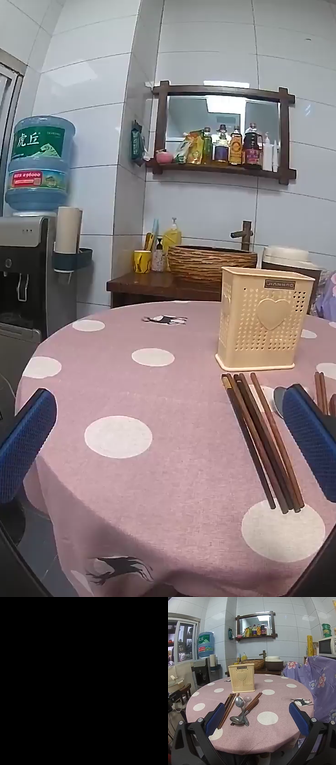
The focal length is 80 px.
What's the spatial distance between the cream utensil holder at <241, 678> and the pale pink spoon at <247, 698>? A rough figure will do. about 120 mm
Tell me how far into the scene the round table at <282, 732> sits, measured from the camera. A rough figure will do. about 174 mm
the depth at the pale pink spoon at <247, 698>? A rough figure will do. about 361 mm
